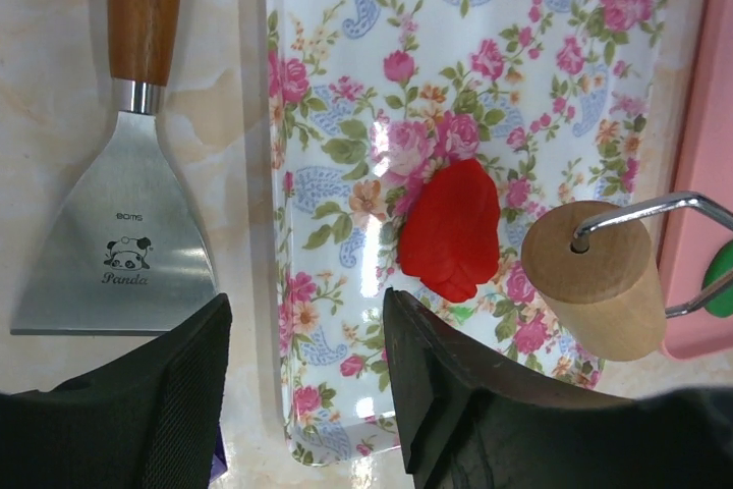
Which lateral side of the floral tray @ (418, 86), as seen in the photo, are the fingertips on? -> Left
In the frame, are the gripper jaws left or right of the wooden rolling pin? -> Left
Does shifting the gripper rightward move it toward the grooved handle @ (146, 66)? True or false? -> False
